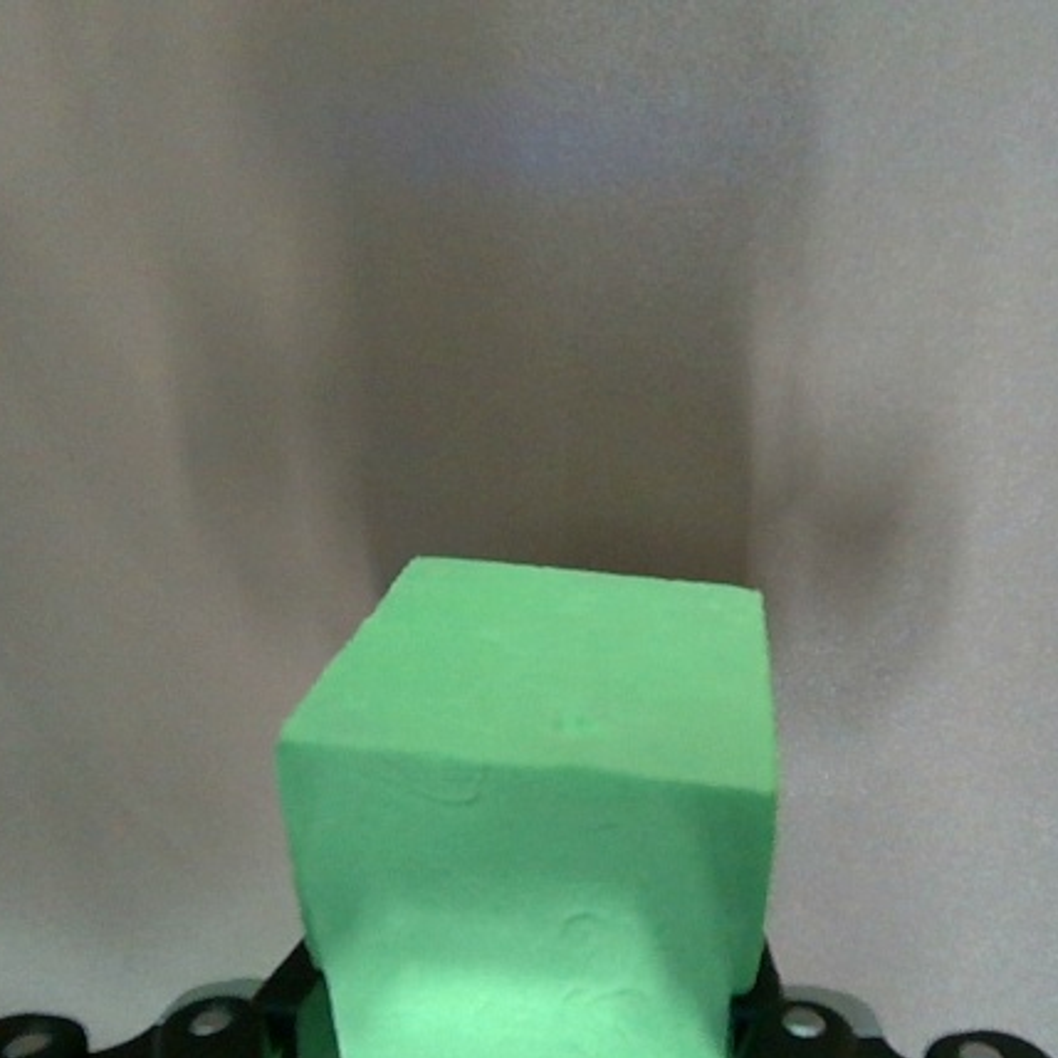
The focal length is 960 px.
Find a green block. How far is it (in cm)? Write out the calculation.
Location: (530, 772)
Edge pixels: (287, 827), (767, 875)
Apparent size = √((767 − 287)² + (875 − 827)²) = 482 px
Physical size ≈ 5.9 cm
Depth = focal length × physical size / apparent size = 960 × 5.9 / 482 = 11.8 cm
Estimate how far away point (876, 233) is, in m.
0.150
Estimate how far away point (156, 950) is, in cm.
26.0
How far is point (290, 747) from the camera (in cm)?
11.5
